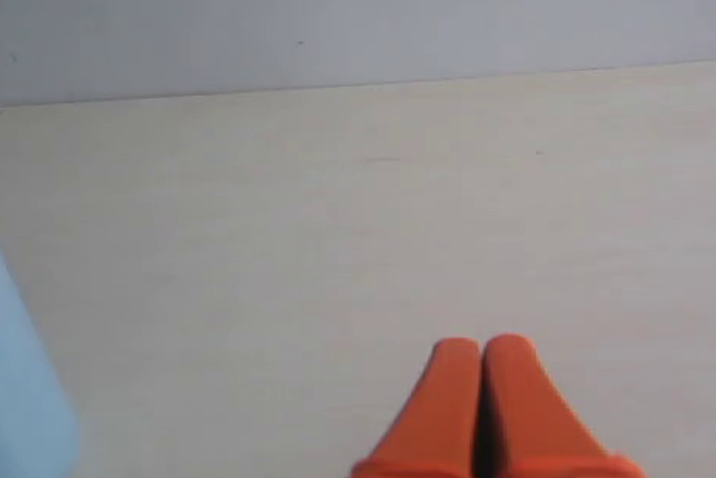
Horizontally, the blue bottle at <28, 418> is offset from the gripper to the left.
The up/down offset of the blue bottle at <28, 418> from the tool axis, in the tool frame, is thirteen centimetres down.
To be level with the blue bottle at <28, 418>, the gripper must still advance seventeen centimetres.
